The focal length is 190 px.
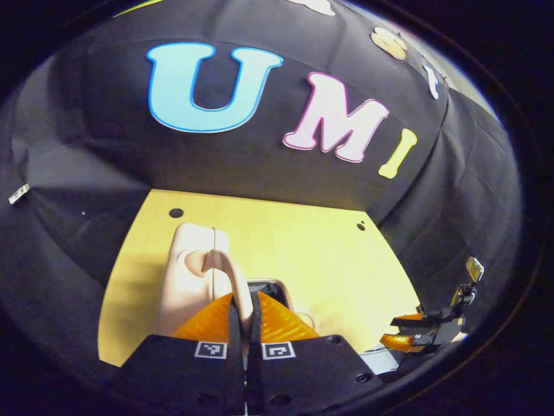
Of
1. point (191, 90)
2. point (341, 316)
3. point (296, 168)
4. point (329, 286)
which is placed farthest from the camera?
point (296, 168)

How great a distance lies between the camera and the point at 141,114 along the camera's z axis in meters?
0.343

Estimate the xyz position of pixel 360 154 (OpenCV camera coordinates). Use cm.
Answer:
(33.5, -23.7, 66.0)

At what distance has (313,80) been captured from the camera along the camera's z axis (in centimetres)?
40.1

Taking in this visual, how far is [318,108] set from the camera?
0.482m

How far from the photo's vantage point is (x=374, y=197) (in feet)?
2.912

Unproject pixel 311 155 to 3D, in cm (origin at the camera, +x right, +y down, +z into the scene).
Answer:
(12.6, -20.8, 62.6)

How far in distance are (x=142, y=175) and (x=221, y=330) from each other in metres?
0.709

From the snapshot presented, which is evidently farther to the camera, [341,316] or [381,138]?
[381,138]

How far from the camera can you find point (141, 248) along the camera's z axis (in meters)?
0.443

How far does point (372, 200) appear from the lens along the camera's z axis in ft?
2.971

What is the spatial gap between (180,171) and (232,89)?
375 millimetres

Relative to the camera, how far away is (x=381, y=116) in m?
0.533

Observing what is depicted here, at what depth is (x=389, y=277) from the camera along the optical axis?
0.647 metres

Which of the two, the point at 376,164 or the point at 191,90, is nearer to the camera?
the point at 191,90

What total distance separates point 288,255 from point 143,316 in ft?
1.631

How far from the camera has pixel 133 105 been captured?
30.9 cm

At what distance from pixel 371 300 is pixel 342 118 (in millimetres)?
708

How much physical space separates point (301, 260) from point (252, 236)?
0.196 m

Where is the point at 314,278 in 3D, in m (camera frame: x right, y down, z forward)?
(0.127, 0.258, 0.562)

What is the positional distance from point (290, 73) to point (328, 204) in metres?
0.653

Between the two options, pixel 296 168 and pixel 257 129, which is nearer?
pixel 257 129

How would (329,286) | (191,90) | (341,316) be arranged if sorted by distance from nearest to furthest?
1. (191,90)
2. (341,316)
3. (329,286)
